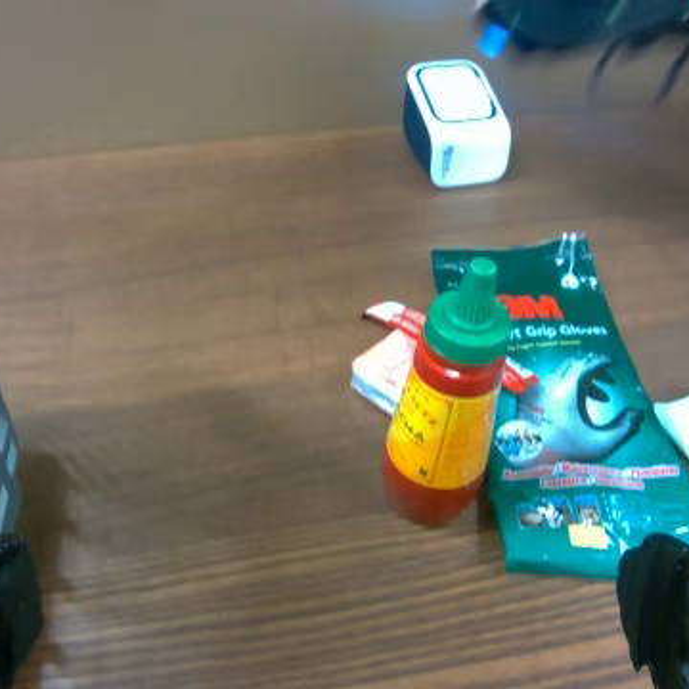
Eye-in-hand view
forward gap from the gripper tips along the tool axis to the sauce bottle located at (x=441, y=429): 20 cm
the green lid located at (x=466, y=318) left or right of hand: right
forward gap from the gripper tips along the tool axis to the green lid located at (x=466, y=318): 19 cm
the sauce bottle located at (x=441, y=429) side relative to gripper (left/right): right
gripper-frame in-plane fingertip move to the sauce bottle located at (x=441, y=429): 5 cm to the right and 11 cm down
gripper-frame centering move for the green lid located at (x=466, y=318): 6 cm to the right and 4 cm down
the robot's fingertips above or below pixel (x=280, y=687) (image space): above
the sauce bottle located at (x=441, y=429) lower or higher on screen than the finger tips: higher
